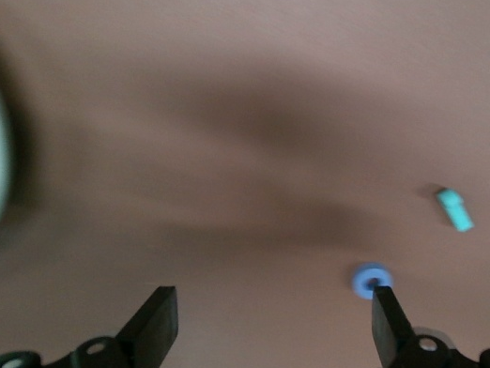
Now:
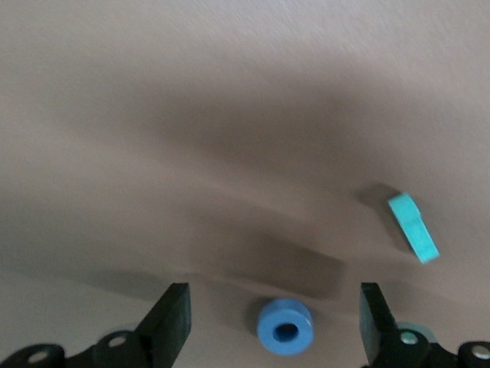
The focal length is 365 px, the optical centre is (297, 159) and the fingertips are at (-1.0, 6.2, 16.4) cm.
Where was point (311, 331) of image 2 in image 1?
[391, 282]
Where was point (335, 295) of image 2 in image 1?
[403, 257]
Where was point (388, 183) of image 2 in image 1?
[437, 182]
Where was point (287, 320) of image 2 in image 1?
[374, 276]
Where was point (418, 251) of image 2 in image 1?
[457, 224]
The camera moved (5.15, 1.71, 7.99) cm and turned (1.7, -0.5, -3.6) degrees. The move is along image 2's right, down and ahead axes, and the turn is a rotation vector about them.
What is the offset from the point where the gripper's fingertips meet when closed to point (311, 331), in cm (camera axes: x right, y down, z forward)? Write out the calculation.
Same point in image 1: (391, 282)
Lens distortion: small
Corrected for the turn = (391, 282) rotated by (-1.7, 0.5, 3.6) degrees = (387, 300)
Disparity in x = 387 - 311 = 76 px
Pixels from centre = 387 - 297 = 90 px
Depth = (focal length * move right - pixels from centre * move ahead) / disparity = (365 * 5.15 - 90 * 7.99) / 76 = (1879.75 - 719.1) / 76 = 1160.65 / 76 = 15.3 cm
Right of the camera = (x - centre x) * depth / focal length = (311 - 297) * 15.3 / 365 = 0.6 cm
Down from the camera = (y - centre y) * depth / focal length = (331 - 159) * 15.3 / 365 = 7.2 cm
From the fingertips = (right, down, depth) - fingertips = (0.6, 7.2, 15.3) - (-1.0, 6.2, 16.4) = (1.6, 1.0, -1.1) cm
Is that point where the fingertips would close? maybe
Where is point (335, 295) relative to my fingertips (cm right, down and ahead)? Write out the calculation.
Same point in image 1: (403, 257)
Lens distortion: small
Corrected for the turn = (403, 257) rotated by (-1.7, 0.5, 3.6) degrees = (401, 276)
Disparity in x = 401 - 335 = 66 px
Pixels from centre = 401 - 297 = 104 px
Depth = (focal length * move right - pixels from centre * move ahead) / disparity = (365 * 5.15 - 104 * 7.99) / 66 = (1879.75 - 830.96) / 66 = 1048.79 / 66 = 15.9 cm
Right of the camera = (x - centre x) * depth / focal length = (335 - 297) * 15.9 / 365 = 1.7 cm
Down from the camera = (y - centre y) * depth / focal length = (295 - 159) * 15.9 / 365 = 5.9 cm
From the fingertips = (right, down, depth) - fingertips = (1.7, 5.9, 15.9) - (-1.0, 6.2, 16.4) = (2.7, -0.3, -0.5) cm
Is that point where the fingertips would close? maybe
